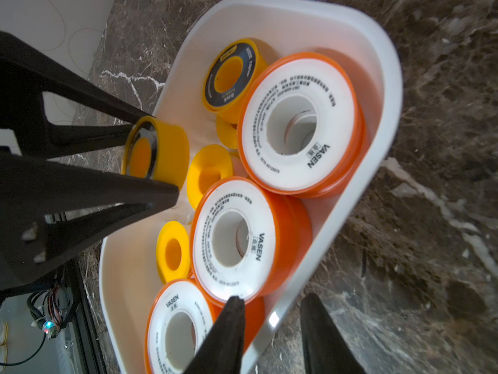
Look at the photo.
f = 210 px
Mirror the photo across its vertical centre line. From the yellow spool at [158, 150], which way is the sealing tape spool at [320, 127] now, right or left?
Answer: left
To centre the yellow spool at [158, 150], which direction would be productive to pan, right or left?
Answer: left
